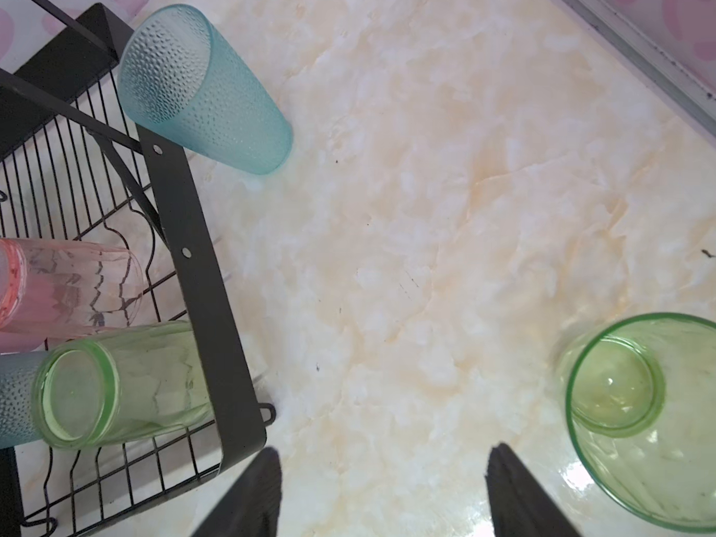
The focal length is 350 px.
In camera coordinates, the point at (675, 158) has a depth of 222 mm.
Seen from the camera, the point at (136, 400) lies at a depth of 230 mm.
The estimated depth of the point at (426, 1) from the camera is 301 mm.
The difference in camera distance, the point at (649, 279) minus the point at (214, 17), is -164 mm.
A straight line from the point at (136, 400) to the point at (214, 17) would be 364 mm long.
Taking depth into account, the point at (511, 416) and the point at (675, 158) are 199 mm apart.
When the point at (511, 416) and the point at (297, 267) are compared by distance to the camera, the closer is the point at (511, 416).
